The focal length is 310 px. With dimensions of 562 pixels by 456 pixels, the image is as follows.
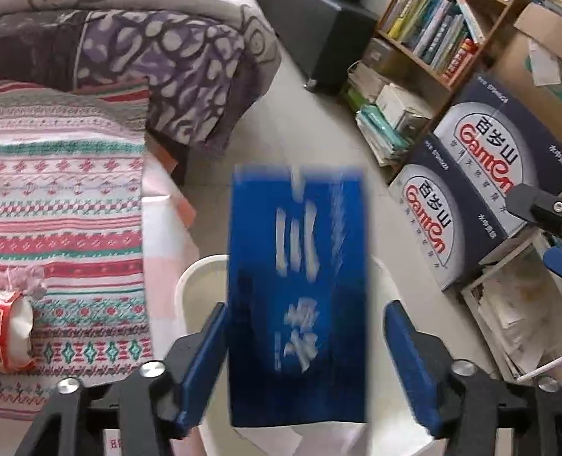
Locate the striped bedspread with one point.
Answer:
(40,181)

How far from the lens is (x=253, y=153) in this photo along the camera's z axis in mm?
813

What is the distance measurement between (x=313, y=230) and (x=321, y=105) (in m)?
1.150

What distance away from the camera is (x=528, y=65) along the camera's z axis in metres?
0.458

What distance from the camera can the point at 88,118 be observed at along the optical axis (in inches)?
12.66

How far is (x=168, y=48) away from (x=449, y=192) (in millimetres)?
694

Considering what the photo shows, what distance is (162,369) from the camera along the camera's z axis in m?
0.073

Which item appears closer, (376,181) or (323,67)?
(376,181)

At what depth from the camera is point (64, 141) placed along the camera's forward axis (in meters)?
0.276

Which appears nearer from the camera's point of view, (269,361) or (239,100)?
(269,361)

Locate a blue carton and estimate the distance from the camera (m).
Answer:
(298, 301), 0.105 m

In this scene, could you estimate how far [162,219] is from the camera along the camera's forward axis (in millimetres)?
273

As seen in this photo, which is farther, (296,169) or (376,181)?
(376,181)

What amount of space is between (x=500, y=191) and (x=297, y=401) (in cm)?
68.8

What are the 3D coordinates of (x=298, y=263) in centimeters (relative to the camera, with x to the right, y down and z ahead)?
(0.6, 1.2, 10.7)

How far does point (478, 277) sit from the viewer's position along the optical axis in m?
0.679

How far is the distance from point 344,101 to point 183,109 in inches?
35.75

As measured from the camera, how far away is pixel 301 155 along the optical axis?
88.0 centimetres

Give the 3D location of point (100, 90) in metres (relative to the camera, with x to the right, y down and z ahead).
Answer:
(-0.284, -0.210, 0.383)

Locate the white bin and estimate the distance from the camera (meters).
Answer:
(195, 281), 0.250 meters

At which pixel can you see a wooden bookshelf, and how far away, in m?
[455, 16], 0.658 m
